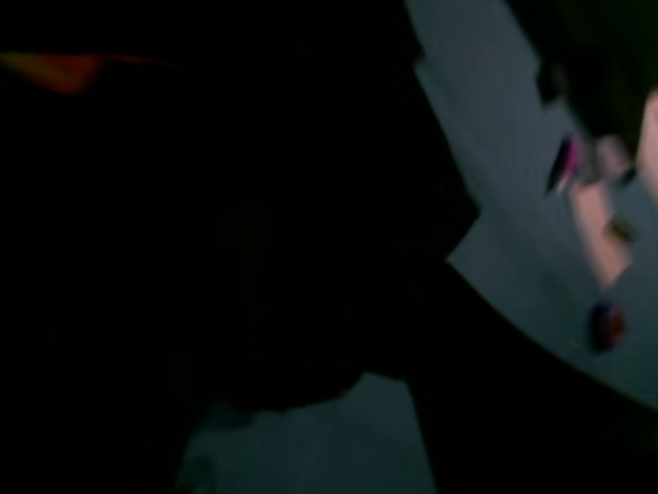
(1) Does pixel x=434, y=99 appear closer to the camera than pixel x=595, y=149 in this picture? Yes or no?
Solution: yes
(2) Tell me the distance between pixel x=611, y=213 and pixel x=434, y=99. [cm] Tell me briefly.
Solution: 33.0 cm or so.
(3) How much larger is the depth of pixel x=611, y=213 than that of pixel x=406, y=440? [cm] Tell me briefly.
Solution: About 21.5 cm.
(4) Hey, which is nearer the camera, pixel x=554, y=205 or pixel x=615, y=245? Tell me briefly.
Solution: It looks like pixel x=554, y=205 is nearer.
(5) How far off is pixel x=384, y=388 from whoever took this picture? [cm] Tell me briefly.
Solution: I'd estimate 25.0 cm.
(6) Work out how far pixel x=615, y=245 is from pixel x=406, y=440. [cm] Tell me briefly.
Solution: Close to 38.9 cm.
